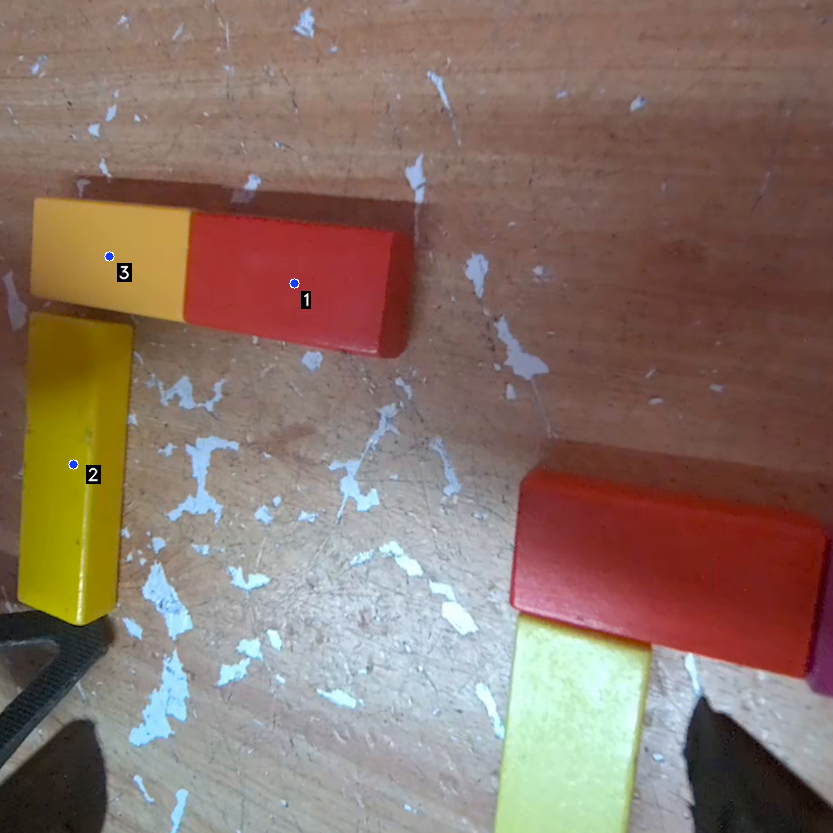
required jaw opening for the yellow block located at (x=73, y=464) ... 0.033 meters
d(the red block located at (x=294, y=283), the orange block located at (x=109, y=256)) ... 0.064 meters
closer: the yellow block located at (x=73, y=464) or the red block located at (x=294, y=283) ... the red block
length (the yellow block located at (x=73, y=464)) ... 0.091 meters
